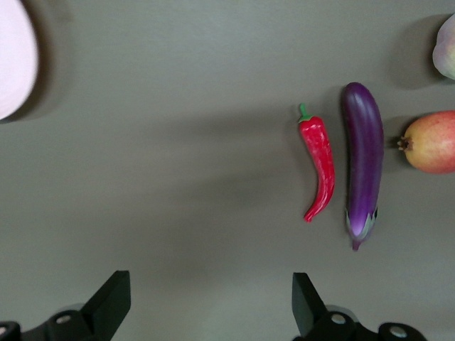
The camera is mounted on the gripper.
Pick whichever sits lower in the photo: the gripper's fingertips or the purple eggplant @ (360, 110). the gripper's fingertips
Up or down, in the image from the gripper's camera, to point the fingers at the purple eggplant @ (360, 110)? up
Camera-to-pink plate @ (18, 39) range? 31.6 centimeters
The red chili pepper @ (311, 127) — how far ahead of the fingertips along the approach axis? 19.6 centimeters
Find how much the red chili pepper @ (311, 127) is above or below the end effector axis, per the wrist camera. up 10.4 centimeters
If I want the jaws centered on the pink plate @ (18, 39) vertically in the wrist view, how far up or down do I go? up 20.3 centimeters
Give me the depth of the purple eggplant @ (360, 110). 32.8 centimeters
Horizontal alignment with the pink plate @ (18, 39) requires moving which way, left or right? left
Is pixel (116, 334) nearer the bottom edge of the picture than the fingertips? yes
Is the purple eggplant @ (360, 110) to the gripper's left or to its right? right
